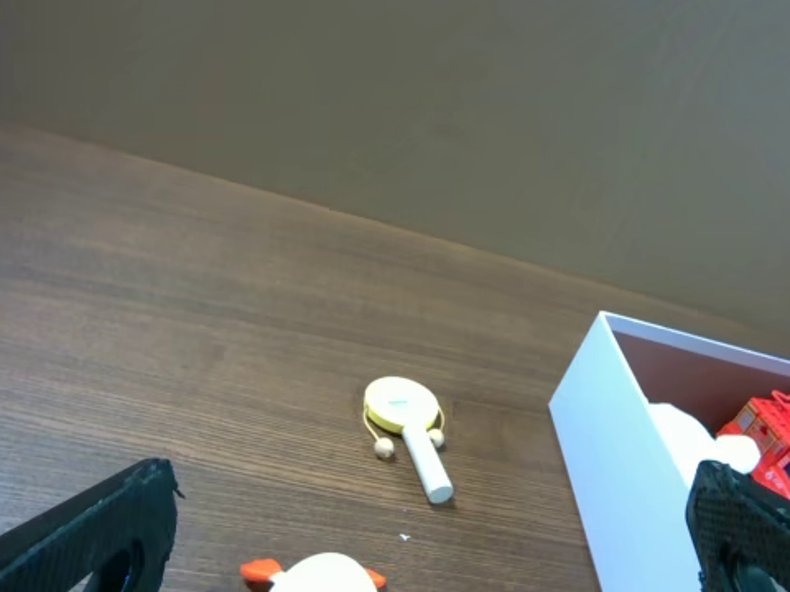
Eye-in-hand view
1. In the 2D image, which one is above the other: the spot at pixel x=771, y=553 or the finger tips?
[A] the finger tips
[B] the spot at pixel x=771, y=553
[A]
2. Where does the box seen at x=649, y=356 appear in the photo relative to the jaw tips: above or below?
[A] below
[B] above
[B]
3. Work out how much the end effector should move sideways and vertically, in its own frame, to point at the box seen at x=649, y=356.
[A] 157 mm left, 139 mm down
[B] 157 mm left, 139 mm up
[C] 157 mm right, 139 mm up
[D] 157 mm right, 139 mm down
[D]
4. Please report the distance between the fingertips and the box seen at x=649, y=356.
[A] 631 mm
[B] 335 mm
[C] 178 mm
[B]
